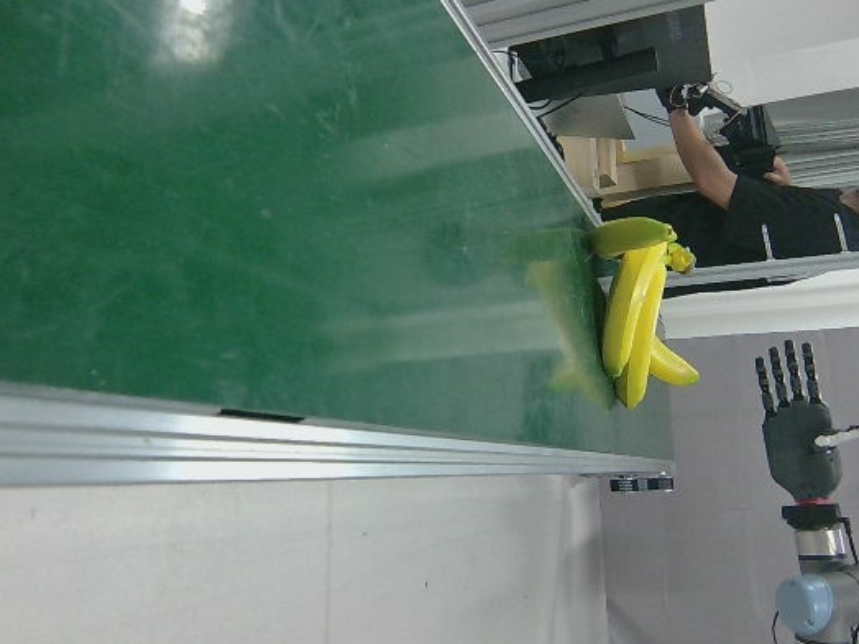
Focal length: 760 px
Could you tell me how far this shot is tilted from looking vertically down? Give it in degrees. Approx. 68 deg.
